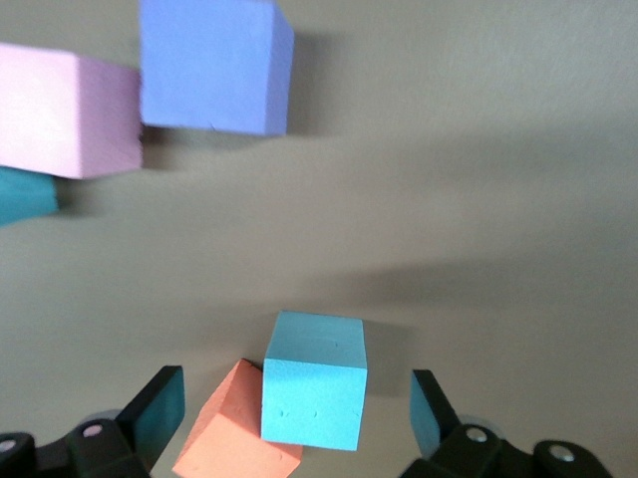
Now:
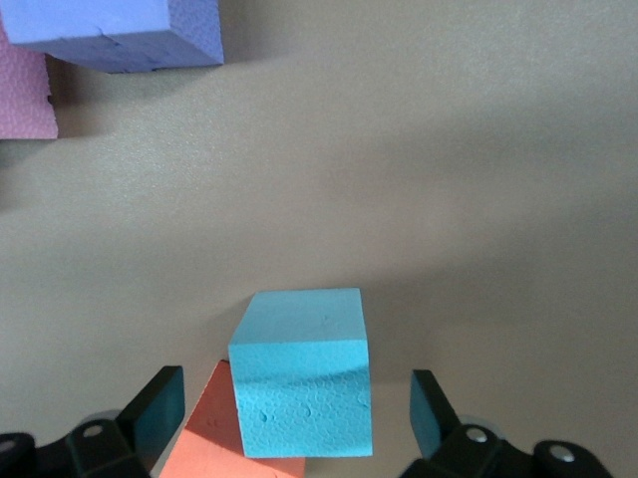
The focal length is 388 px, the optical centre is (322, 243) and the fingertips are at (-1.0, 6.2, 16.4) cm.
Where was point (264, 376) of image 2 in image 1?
[287, 383]
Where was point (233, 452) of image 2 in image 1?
[252, 435]
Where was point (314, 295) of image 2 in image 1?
[327, 321]
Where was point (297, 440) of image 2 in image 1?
[303, 432]
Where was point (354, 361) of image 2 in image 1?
[354, 382]
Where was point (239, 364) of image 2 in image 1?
[269, 373]
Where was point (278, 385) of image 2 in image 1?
[296, 392]
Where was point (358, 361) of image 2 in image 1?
[357, 383]
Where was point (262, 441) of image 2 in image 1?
[277, 430]
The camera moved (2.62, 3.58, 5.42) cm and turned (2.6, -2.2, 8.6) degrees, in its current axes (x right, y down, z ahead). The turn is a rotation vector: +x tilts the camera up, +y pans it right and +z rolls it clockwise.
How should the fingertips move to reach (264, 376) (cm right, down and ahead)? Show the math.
Same point in image 1: (287, 383)
Lens distortion: small
Without the rotation = (287, 383) rotated by (-2.6, 2.2, -8.6) degrees = (324, 406)
Disparity in x = 324 − 264 = 60 px
Pixels from centre = 324 − 322 = 2 px
Depth = (focal length × move right − pixels from centre × move ahead) ÷ disparity = (388 × 2.62 − 2 × 5.42) ÷ 60 = (1016.56 − 10.84) ÷ 60 = 1005.72 ÷ 60 = 16.8 cm
Right of the camera = (x − centre x) × depth ÷ focal length = (264 − 322) × 16.8 ÷ 388 = -2.5 cm
Down from the camera = (y − centre y) × depth ÷ focal length = (376 − 243) × 16.8 ÷ 388 = 5.8 cm
From the fingertips = (right, down, depth) − fingertips = (-2.5, 5.8, 16.8) − (-1.0, 6.2, 16.4) = (-1.5, -0.4, 0.4) cm
Would the fingertips close on that exact spot? yes
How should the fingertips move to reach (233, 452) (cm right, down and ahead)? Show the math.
Same point in image 1: (252, 435)
Lens distortion: small
Without the rotation = (252, 435) rotated by (-2.6, 2.2, -8.6) degrees = (297, 464)
Disparity in x = 297 − 233 = 64 px
Pixels from centre = 297 − 322 = -25 px
Depth = (focal length × move right − pixels from centre × move ahead) ÷ disparity = (388 × 2.62 − (-25) × 5.42) ÷ 64 = (1016.56 − (-135.5)) ÷ 64 = 1152.06 ÷ 64 = 18.0 cm
Right of the camera ≈ -4.2 cm
Down from the camera ≈ 9.8 cm
From the fingertips = (right, down, depth) − fingertips = (-4.2, 9.8, 18.0) − (-1.0, 6.2, 16.4) = (-3.2, 3.6, 1.6) cm
Would the fingertips close on that exact spot? no
